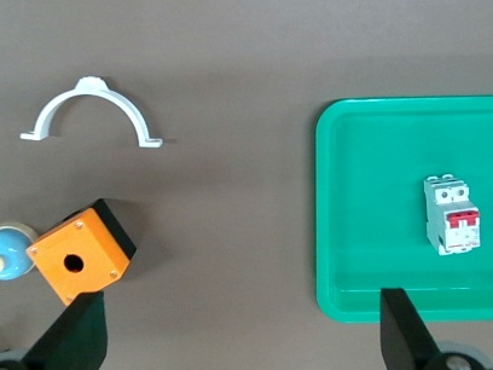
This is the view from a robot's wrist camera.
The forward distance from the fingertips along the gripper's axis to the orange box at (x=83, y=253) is 31.5 centimetres.
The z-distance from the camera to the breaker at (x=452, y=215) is 47.3 centimetres.
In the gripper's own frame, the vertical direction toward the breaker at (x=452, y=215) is down.
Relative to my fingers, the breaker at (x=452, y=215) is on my right.
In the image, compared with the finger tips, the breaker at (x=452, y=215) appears higher.
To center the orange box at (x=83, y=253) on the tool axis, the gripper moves 18.5 centimetres to the left and 10.9 centimetres down.
